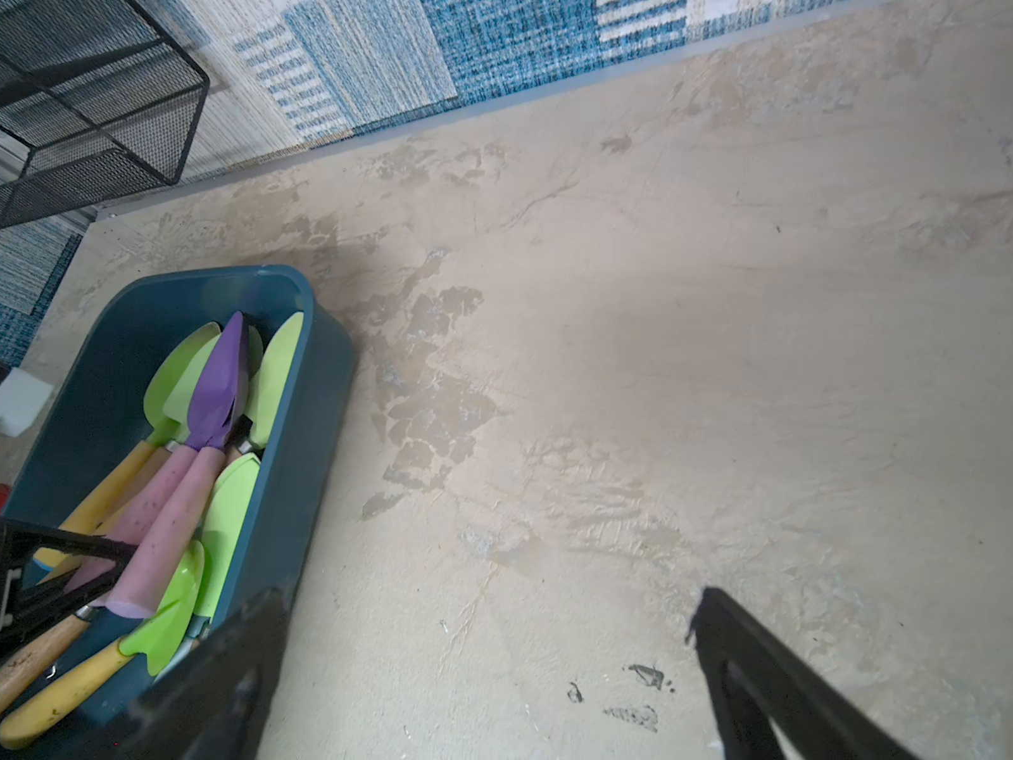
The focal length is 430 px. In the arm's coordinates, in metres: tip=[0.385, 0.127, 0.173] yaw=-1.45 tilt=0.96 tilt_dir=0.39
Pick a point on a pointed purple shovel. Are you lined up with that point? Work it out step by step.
Pointed purple shovel: pixel (218, 402)
Spot straight below the gripper: (598, 606)
Error right in the image ~ -0.275 m
Error up in the image ~ 0.131 m
Image right, in the arm's axes = (cos(yaw), sin(yaw)) = (cos(-1.45), sin(-1.45)) = (0.121, -0.993)
Image up, in the arm's axes = (-sin(yaw), cos(yaw)) = (0.993, 0.121)
Move = error right * image right + error up * image up = -0.275 * (0.121, -0.993) + 0.131 * (0.993, 0.121) = (0.097, 0.289) m
Target = tip + move = (0.385, 0.127) + (0.097, 0.289) = (0.482, 0.416) m
Length of the move = sqrt(0.097**2 + 0.289**2) = 0.305 m
Lined up (within 0.02 m)? 0.305 >= 0.02, so no
